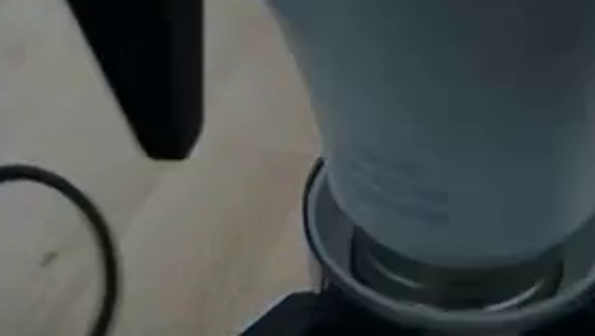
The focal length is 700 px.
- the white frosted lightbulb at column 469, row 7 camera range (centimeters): 5.1
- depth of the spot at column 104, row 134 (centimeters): 25.1
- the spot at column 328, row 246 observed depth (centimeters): 8.5
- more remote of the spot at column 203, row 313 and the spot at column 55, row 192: spot at column 55, row 192
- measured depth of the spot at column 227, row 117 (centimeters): 25.3
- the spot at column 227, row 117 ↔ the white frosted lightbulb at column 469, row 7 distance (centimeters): 20.6
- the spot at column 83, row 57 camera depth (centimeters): 29.6
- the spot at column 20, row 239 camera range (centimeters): 21.2
